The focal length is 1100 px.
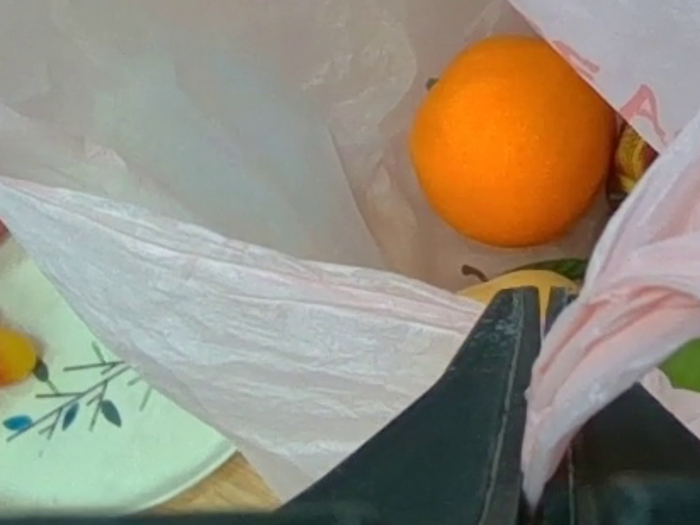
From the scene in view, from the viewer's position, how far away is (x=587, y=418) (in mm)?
97

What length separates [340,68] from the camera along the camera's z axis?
0.398 meters

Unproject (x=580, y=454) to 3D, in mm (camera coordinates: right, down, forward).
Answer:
(19, 16, 90)

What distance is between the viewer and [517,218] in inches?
14.71

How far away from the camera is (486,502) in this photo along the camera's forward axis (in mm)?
80

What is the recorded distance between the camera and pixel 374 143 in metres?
0.404

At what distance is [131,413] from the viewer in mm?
458

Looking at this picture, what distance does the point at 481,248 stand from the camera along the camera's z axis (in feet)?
1.329

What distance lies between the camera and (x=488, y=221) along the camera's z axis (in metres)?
0.378

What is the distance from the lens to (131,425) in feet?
1.497

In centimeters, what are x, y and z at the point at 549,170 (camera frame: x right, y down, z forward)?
(6.8, -3.1, 36.6)
